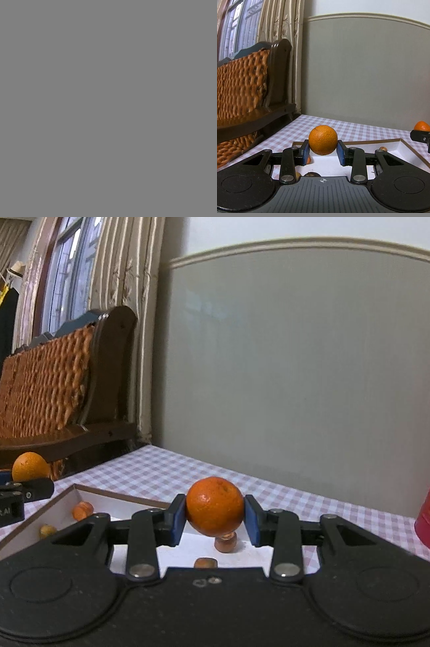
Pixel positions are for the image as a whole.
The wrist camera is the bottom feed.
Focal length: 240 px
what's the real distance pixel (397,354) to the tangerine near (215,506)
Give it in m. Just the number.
0.470

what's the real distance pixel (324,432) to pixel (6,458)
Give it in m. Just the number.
0.652

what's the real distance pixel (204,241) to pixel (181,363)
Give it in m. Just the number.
0.386

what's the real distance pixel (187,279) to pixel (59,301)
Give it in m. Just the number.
1.619

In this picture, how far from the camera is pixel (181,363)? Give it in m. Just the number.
0.649

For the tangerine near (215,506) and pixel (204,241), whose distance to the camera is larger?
pixel (204,241)

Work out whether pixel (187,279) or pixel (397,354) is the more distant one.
pixel (187,279)

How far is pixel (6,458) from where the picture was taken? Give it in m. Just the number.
0.355

